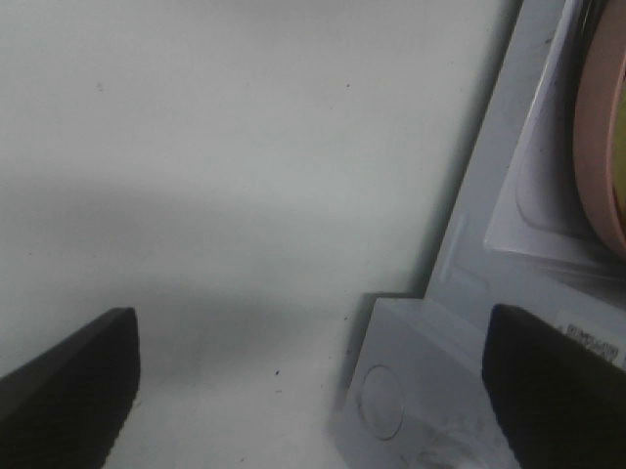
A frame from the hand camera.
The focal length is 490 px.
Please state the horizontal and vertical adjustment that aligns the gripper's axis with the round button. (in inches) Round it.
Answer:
Roughly 1 inch to the right and 4 inches down.
